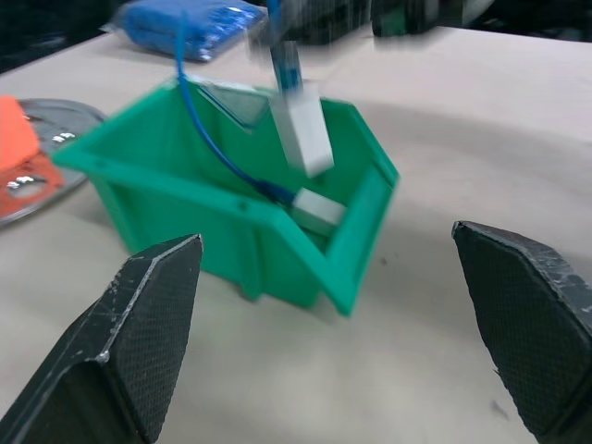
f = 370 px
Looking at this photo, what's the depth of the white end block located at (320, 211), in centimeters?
24.7 cm.

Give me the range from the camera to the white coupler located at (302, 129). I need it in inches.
7.0 in.

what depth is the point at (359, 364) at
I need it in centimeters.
18.8 cm.

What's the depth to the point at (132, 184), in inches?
7.6 in.

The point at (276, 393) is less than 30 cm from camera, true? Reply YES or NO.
YES.

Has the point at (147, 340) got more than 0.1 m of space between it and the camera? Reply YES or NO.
NO.

